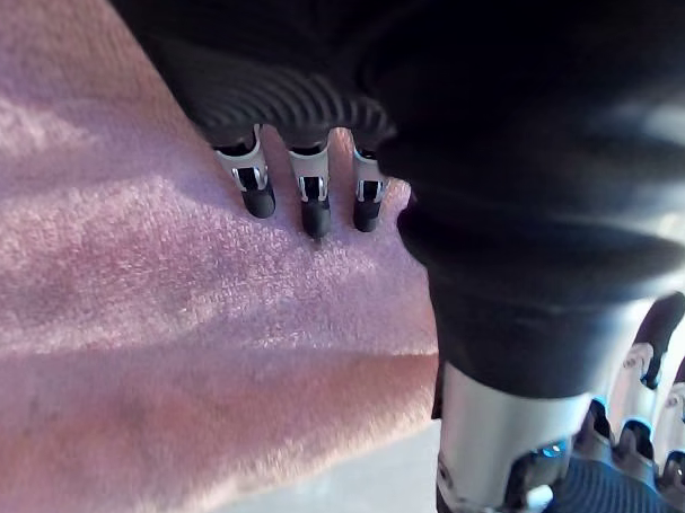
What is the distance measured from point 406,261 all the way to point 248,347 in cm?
9.1

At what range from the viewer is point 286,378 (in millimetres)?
168

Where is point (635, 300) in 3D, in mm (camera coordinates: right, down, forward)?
(54, 8, 59)

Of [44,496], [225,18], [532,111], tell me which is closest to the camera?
[532,111]

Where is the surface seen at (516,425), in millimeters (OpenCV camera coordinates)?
(40, 39, 75)

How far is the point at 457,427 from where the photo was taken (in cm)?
8.6

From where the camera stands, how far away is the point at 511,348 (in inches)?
2.58

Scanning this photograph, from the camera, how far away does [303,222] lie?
6.87 inches

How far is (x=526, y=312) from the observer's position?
60 mm

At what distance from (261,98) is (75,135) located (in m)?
0.115

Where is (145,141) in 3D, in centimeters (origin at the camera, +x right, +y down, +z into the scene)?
(-9.0, -5.2, 16.2)

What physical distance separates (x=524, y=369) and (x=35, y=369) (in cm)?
19.2

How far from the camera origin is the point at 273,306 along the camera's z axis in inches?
6.84

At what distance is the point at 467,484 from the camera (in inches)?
3.44

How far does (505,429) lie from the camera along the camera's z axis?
76 millimetres

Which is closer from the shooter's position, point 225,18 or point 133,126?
point 225,18

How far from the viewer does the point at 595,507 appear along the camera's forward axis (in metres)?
0.099

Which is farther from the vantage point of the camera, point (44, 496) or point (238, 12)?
point (44, 496)

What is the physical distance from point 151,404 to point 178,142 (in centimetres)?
12.4

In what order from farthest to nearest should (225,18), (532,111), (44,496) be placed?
(44,496)
(225,18)
(532,111)

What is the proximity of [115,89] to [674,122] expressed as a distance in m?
0.192

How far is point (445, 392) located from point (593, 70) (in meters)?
0.080
